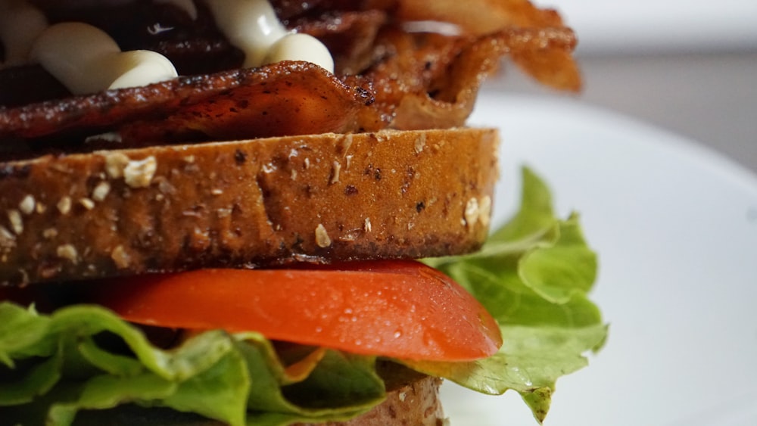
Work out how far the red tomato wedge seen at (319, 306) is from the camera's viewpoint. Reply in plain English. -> Approximately 14.6 centimetres.
